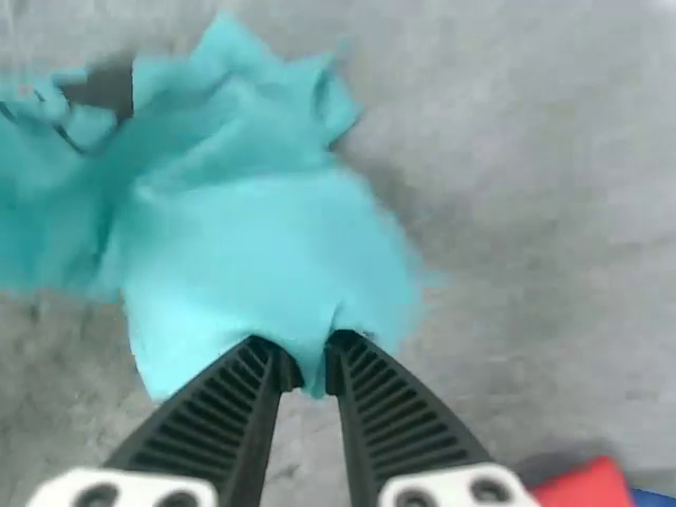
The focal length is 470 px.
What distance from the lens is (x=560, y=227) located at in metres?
0.275

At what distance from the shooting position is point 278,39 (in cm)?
24.5

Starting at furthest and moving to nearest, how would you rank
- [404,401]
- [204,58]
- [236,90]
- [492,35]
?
[492,35] > [204,58] > [236,90] > [404,401]

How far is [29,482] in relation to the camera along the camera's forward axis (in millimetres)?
238

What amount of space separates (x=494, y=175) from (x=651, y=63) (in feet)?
0.378

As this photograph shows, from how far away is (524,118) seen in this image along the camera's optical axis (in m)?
0.268

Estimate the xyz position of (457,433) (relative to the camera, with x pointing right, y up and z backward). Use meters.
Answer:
(0.020, -0.033, -0.087)

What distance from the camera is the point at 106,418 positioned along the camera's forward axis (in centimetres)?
24.3

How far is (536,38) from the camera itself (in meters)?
0.265

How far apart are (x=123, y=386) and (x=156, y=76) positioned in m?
0.155

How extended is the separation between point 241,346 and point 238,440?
0.092ft

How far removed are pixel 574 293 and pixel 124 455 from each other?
26.2 centimetres

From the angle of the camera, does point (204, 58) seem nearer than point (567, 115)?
Yes

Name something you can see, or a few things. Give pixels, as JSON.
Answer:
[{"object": "teal shirt", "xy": [255, 255]}]

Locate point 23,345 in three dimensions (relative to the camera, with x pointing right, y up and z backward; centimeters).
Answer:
(-16.0, -4.5, -23.6)

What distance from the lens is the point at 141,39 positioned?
0.235 metres

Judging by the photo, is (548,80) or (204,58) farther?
(548,80)

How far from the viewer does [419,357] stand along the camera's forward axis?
267 mm
